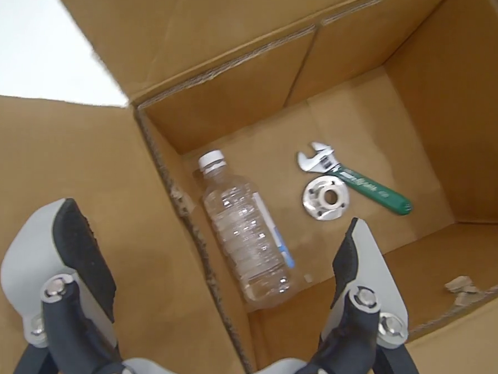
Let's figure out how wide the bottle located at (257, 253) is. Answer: 6.0 cm
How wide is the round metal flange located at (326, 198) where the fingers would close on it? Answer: 5.7 cm
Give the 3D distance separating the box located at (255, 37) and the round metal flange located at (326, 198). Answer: 22.1 cm
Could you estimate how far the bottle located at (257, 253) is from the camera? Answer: 28.0 cm
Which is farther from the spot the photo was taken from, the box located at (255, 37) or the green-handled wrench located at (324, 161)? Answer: The green-handled wrench
